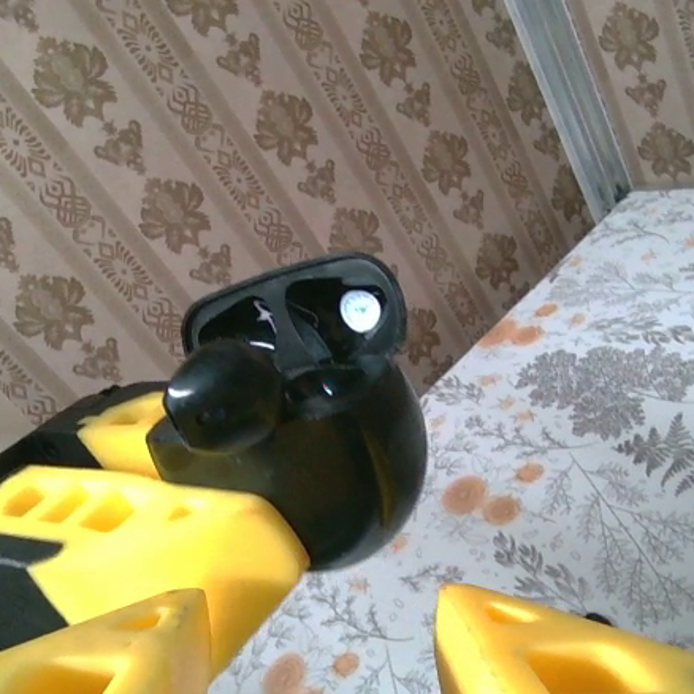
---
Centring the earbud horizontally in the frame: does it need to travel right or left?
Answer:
right
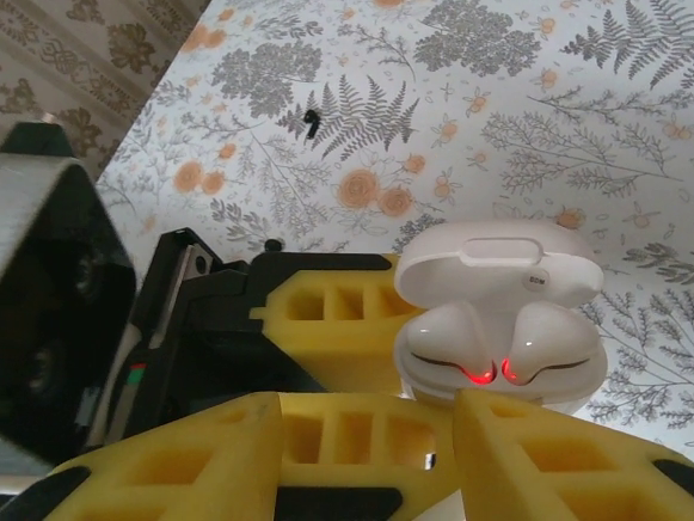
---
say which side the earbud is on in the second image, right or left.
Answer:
right
